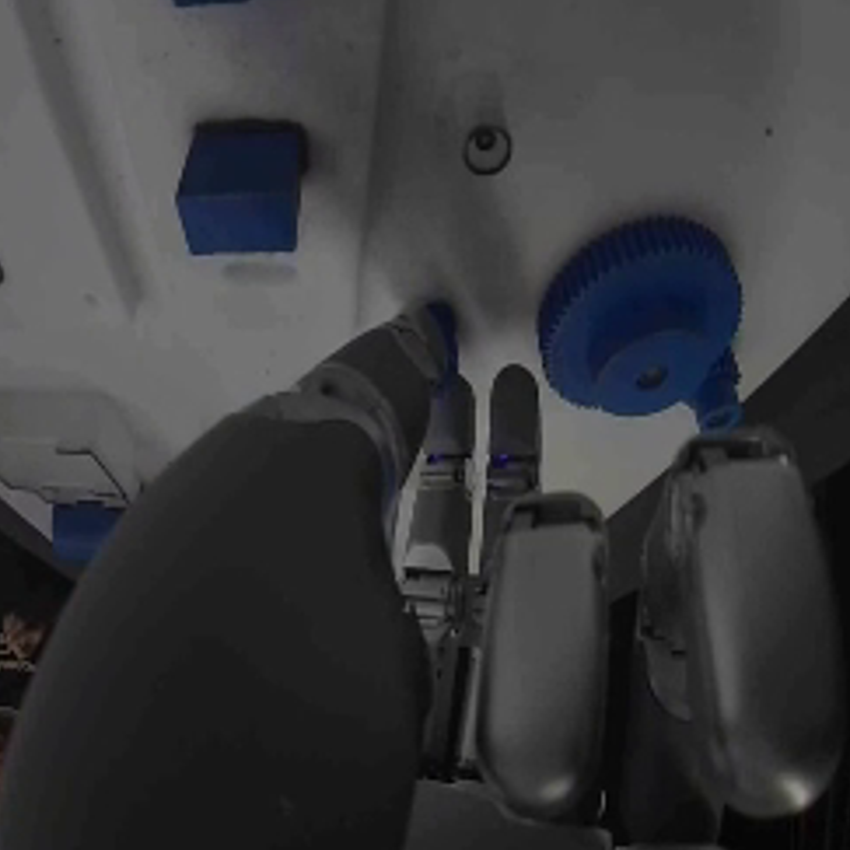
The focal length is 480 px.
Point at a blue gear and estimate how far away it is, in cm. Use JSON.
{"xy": [634, 316], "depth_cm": 10.6}
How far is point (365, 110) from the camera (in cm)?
7.9
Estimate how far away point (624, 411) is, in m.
0.131
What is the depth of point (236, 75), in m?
0.073
